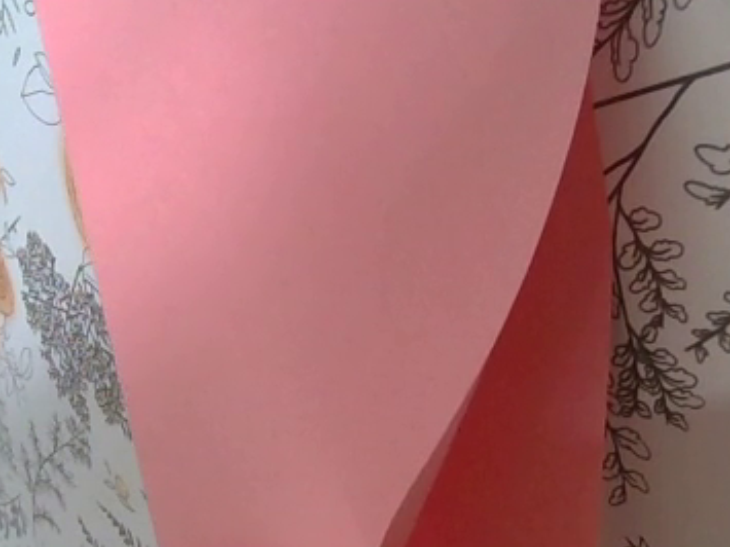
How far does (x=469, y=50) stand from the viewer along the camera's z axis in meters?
0.093

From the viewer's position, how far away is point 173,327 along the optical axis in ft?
0.493

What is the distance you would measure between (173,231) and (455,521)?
0.237 feet

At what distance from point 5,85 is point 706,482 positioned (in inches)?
7.92

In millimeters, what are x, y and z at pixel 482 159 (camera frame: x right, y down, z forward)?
(14, -13, 94)

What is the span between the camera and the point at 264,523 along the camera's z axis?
0.145 meters

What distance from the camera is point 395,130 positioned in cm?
10.2

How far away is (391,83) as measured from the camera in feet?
0.333

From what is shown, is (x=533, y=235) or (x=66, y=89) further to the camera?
(x=66, y=89)

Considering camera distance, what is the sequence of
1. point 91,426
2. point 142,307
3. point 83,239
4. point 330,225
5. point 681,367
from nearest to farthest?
point 681,367, point 330,225, point 142,307, point 83,239, point 91,426

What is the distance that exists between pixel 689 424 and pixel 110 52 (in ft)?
0.374

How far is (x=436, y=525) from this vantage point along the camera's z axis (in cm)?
10.4

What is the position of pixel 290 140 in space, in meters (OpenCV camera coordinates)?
(-0.010, -0.019, 0.116)

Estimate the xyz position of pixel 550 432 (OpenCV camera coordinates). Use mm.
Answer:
(22, 19, 94)

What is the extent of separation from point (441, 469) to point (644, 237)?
1.55 inches

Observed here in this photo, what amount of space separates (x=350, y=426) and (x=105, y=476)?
0.484 ft

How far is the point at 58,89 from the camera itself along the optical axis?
0.526ft

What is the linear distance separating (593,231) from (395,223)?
0.027m

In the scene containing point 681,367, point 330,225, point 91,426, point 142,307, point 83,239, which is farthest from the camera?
point 91,426

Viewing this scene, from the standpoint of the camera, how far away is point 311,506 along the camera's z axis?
13.2 cm

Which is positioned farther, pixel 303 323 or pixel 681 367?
pixel 303 323

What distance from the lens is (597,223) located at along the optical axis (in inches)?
3.43
